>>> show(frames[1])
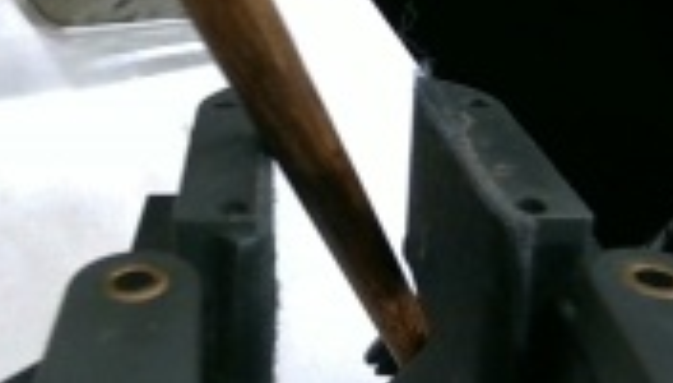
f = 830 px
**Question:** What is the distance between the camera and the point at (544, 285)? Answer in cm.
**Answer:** 7.7 centimetres

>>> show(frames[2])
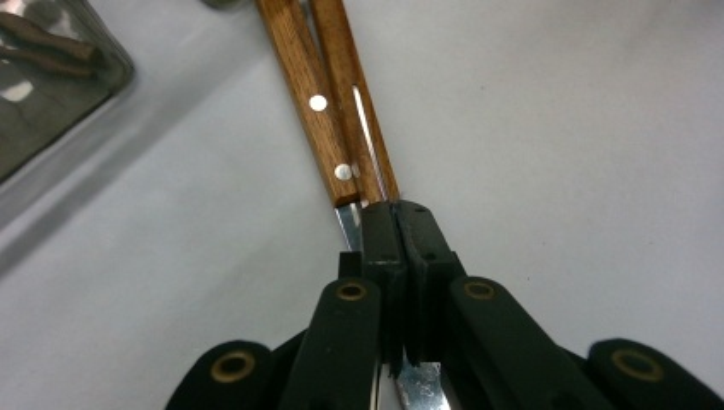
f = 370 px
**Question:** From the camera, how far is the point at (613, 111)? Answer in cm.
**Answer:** 15.1 centimetres

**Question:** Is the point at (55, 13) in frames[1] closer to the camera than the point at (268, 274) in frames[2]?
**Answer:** no

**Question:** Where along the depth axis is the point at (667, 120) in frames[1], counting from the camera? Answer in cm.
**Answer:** 112.7 centimetres

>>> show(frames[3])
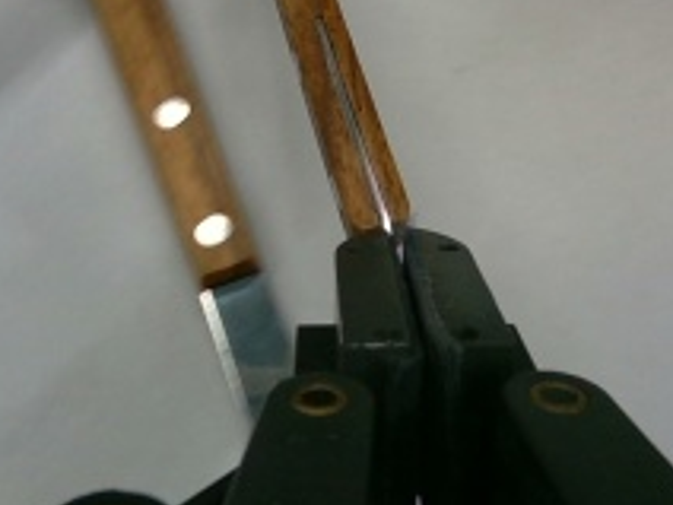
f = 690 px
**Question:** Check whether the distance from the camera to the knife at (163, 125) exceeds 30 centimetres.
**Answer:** no

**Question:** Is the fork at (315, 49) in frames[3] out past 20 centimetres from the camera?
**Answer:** no

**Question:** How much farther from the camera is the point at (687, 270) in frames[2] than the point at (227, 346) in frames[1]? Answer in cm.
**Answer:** 5.7 centimetres

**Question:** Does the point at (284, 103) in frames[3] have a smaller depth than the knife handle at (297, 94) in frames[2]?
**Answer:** no

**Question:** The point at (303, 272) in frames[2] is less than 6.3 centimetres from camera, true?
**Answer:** no

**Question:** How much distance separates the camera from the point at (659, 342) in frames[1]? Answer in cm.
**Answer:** 6.5 centimetres

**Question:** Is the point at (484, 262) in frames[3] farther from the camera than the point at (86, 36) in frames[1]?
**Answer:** no

